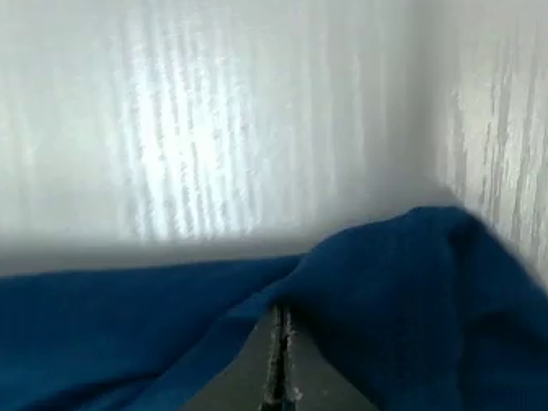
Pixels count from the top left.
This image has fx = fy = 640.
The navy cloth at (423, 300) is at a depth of 0.147 meters.
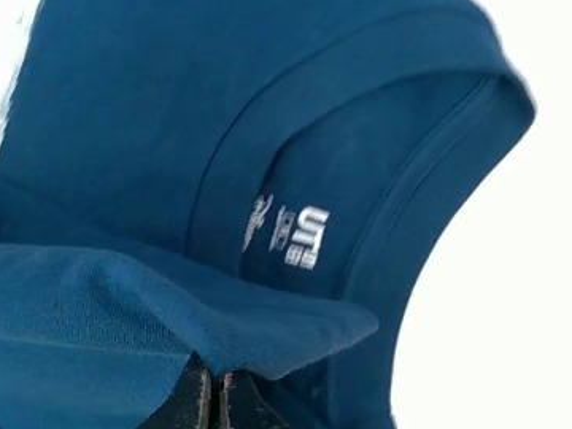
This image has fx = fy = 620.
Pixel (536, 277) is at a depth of 0.241 meters.
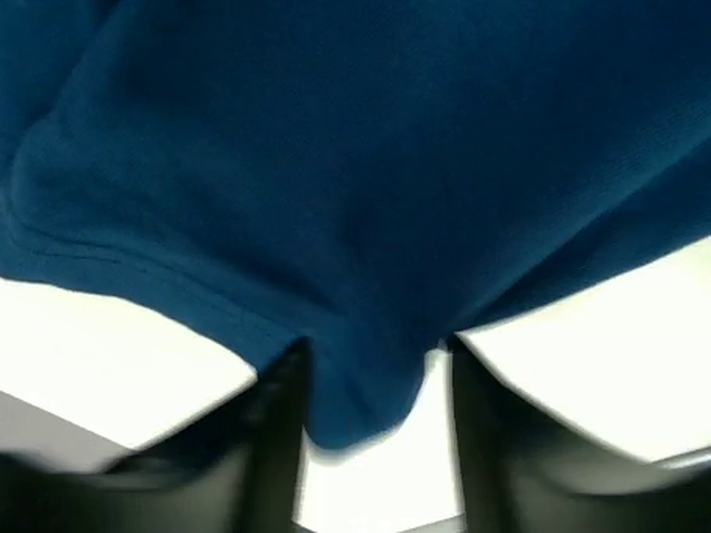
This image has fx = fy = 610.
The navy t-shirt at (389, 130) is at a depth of 0.116 meters.
